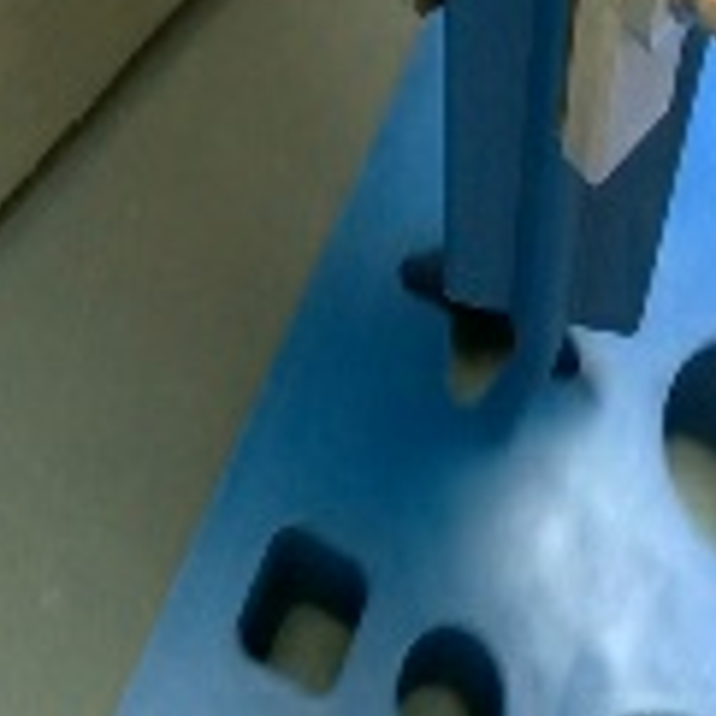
Query: Say which is nearer to the lens: the spot at (239, 133) or the spot at (511, 269).
Result: spot at (511, 269)
Query: Say which is nearer to the lens: the spot at (553, 713) or the spot at (494, 97).
Result: spot at (494, 97)
Query: Say which is nearer to the lens: the spot at (517, 689) or the spot at (8, 417).
Result: spot at (517, 689)
Query: I need the actual distance from the spot at (553, 713) to the spot at (494, 97), not the on-screen one. Answer in cm.
Result: 9.5
Query: What distance is the spot at (417, 328) from the camera at? Answer in cm.
Result: 21.8
Query: Can you estimate how far the spot at (417, 328) is from the spot at (239, 133)? Answer in cm.
Result: 10.4
Query: The spot at (8, 417) to the spot at (517, 689), how far? Answer in cm.
Result: 15.0
